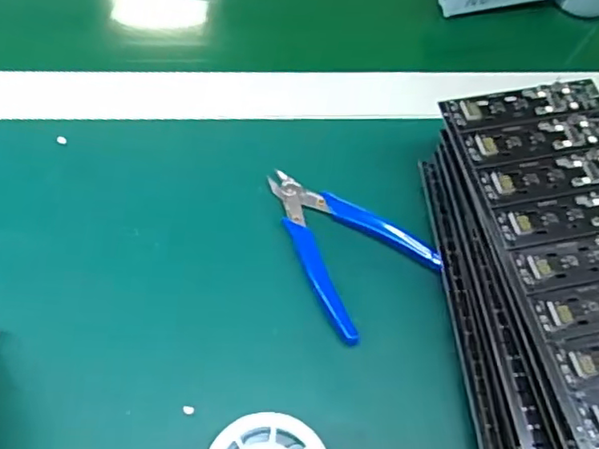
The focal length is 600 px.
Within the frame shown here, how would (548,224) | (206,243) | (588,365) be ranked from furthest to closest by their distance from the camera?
(206,243) → (548,224) → (588,365)

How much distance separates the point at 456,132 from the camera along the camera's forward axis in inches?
13.97

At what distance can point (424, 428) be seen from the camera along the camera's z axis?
33.1 centimetres

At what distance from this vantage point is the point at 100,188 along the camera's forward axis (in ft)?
1.285

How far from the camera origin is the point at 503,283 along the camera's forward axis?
0.322 m

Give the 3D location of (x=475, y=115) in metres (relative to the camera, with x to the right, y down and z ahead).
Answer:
(0.103, -0.064, 0.354)

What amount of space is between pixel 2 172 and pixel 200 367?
183 millimetres

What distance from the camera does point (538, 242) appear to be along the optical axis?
12.60 inches

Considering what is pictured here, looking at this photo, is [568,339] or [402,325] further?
[402,325]

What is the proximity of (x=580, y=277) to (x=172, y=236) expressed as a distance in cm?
23.6

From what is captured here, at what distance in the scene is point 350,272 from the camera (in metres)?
0.370

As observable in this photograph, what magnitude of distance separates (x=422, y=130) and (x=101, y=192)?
215 millimetres

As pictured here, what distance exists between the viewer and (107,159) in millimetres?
399

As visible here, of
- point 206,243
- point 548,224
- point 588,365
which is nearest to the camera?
point 588,365

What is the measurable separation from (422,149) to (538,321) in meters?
0.139

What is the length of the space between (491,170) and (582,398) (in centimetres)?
12.4

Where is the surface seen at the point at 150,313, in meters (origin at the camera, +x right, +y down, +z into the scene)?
(-0.091, 0.054, 0.364)

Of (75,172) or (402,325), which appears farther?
(75,172)

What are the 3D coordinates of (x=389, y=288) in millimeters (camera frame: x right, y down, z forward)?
(53, 38, 362)

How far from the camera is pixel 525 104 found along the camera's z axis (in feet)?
1.195

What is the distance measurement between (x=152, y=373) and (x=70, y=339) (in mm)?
53

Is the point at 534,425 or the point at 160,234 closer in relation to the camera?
the point at 534,425

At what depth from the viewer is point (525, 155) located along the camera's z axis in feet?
1.144
